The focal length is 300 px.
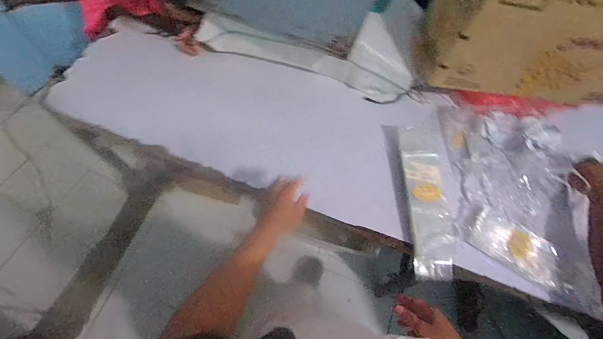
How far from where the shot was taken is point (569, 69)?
0.690 m

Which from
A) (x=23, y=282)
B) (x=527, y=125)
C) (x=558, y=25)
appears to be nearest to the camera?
(x=558, y=25)

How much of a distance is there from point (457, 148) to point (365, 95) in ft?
0.968

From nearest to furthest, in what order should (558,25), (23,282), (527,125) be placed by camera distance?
(558,25) → (527,125) → (23,282)

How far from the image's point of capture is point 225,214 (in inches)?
60.43

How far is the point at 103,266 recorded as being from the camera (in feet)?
4.431

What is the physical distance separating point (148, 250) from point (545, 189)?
4.951 ft

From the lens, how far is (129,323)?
1.344 metres

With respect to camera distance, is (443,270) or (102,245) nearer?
(443,270)

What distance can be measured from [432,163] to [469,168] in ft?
0.348

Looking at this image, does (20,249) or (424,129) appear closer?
(424,129)

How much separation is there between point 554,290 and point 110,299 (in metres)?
1.576

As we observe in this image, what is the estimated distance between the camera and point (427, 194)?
29.93 inches

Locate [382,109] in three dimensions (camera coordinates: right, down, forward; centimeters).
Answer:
(23.5, -17.6, 88.9)

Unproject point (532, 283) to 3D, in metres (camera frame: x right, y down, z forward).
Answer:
(0.527, 0.260, 0.696)

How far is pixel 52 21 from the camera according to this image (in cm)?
148.2

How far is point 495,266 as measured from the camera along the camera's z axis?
71.3cm

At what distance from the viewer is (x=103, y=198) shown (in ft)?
5.275

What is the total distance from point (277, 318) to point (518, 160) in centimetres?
73.3

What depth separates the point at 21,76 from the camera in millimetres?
1537

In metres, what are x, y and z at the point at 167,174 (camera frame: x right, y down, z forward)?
(-0.611, 0.021, 1.388)

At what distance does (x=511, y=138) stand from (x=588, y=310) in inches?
16.53

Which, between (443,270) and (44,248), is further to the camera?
(44,248)
